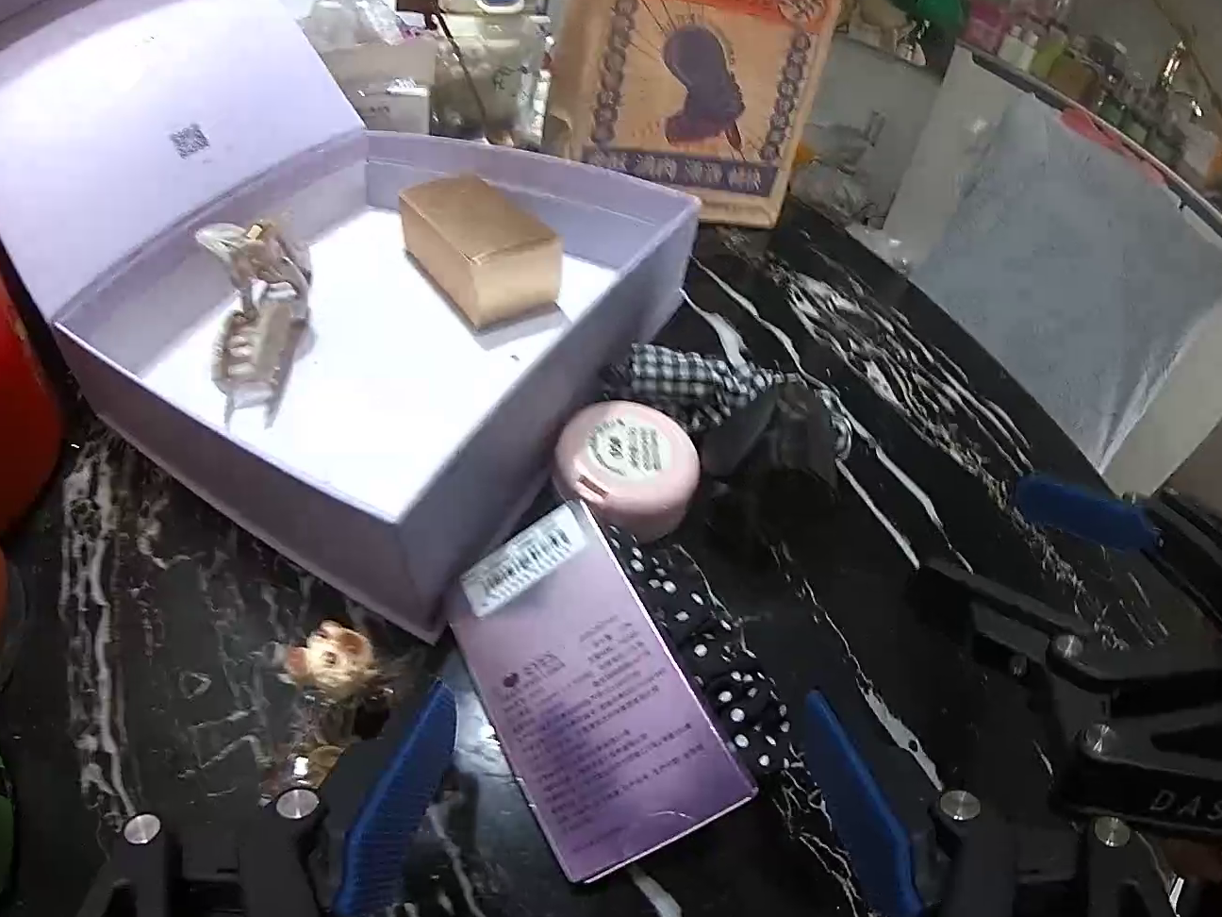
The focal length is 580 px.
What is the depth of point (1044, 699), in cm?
9.5
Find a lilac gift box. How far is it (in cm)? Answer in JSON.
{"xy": [402, 416], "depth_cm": 21.2}
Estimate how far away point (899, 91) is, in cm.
148.5
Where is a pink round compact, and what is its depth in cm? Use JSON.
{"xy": [622, 455], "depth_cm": 19.0}
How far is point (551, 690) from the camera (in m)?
0.14
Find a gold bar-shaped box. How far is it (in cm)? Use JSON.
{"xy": [486, 250], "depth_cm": 22.0}
